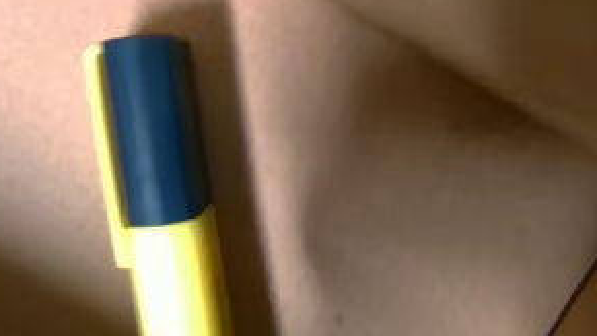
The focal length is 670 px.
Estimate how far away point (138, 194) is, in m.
0.126
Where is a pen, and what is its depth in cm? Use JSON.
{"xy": [138, 66], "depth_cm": 12.4}
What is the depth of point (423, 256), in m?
0.147
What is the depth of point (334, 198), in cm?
14.5
